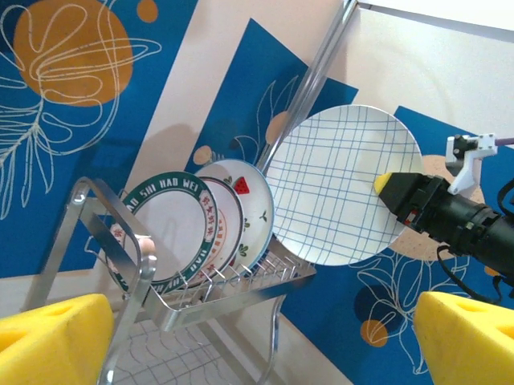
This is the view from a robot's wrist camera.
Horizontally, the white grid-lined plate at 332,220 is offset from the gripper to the right.
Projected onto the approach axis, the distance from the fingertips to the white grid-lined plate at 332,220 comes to 33.8 cm.
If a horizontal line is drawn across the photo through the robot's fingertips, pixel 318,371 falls below it.
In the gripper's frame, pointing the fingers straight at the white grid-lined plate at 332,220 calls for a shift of 10.8 cm right and 17.1 cm down.
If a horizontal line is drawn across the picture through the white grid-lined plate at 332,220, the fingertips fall below it.
